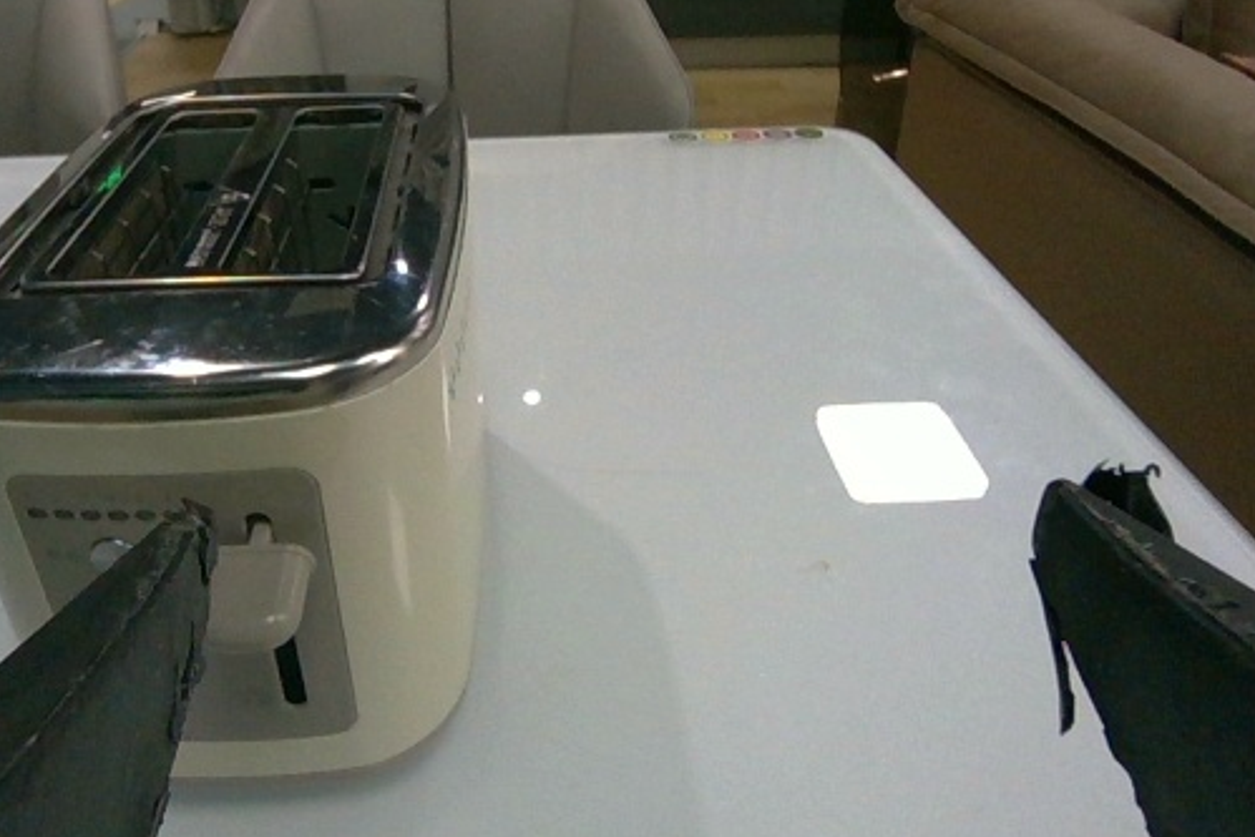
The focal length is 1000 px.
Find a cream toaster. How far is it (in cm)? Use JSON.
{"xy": [222, 433], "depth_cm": 25.4}
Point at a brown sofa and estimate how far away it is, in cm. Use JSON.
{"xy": [1127, 104], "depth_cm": 123.7}
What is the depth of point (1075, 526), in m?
0.094
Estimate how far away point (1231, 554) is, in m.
0.450
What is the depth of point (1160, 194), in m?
1.161
